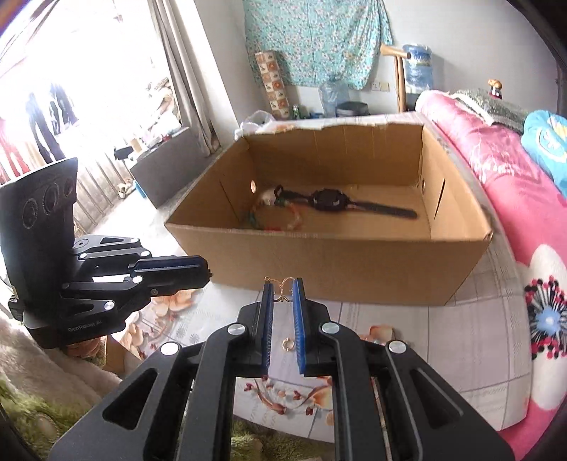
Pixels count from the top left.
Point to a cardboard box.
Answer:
[354, 262]
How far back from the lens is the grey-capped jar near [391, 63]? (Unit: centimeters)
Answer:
Grey-capped jar not visible.
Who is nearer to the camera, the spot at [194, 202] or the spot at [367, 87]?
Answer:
The spot at [194, 202].
